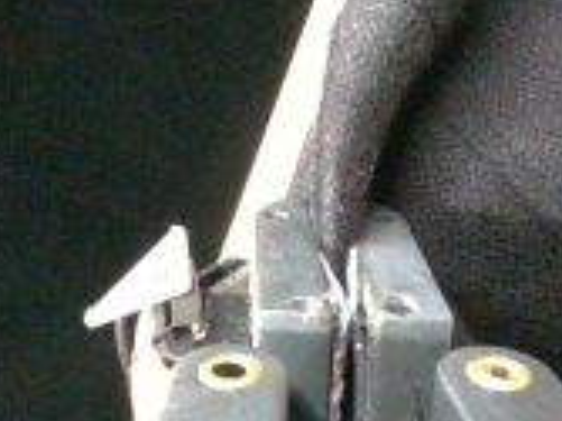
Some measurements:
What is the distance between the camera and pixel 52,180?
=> 1.3 meters, roughly.
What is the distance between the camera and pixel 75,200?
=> 1.3 meters, roughly.
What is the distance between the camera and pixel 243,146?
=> 1.4 meters, roughly.
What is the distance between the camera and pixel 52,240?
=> 1.3 meters, roughly.
